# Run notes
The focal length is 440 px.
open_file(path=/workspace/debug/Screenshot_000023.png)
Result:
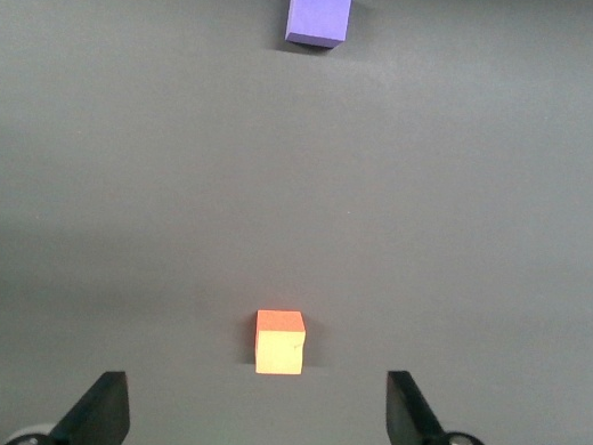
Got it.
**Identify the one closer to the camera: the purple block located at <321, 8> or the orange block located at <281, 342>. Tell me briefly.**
Closer: the purple block

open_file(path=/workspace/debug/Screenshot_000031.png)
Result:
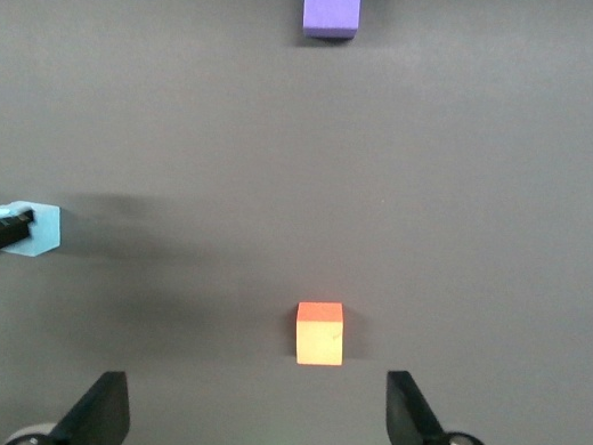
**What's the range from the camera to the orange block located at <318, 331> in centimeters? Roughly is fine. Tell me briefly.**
Close to 57 centimeters.

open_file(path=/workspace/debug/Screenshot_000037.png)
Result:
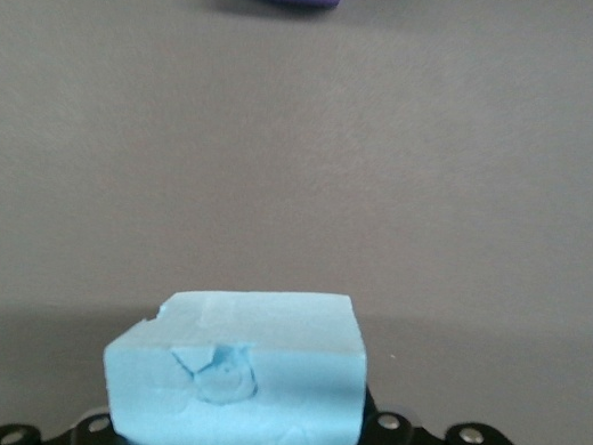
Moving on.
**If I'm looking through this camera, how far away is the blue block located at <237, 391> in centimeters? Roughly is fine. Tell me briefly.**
I'd say 10 centimeters.

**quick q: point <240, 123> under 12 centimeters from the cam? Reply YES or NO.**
NO.

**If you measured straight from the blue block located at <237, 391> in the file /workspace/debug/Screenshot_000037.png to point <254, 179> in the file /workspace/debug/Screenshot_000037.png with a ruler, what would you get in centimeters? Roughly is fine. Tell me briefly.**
They're about 17 centimeters apart.

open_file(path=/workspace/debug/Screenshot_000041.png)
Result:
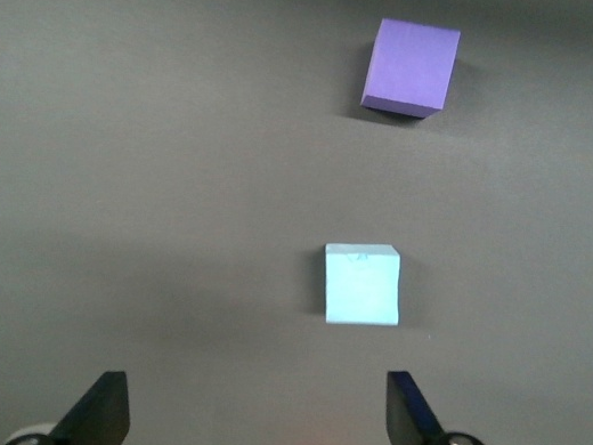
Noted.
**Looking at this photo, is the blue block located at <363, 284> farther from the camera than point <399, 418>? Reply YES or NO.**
YES.

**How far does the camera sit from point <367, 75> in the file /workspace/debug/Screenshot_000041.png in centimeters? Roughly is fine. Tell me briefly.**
Estimated at 41 centimeters.

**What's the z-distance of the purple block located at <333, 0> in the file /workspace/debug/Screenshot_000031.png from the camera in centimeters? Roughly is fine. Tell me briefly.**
Around 49 centimeters.

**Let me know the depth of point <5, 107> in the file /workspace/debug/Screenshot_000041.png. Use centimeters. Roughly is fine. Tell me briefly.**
It's about 44 centimeters away.

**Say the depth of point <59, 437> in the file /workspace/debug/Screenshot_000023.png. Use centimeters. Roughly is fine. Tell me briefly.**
Depth: 11 centimeters.

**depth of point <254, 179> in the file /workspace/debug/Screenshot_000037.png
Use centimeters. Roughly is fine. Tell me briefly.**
Close to 26 centimeters.

